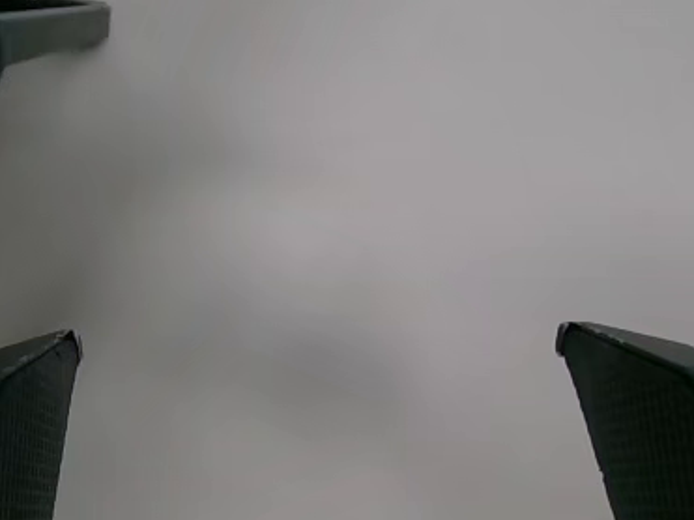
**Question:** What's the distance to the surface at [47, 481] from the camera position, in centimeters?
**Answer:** It's 8.4 cm away.

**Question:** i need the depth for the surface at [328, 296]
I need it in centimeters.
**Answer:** 17.9 cm or so.

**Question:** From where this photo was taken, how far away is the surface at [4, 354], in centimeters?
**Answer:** Somewhere near 8.6 cm.

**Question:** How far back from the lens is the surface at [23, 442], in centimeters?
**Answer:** 7.3 cm, roughly.

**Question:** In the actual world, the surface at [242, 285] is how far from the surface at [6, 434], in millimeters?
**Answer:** Roughly 109 mm in a straight line.

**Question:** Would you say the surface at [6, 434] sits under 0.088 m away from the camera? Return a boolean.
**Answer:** true

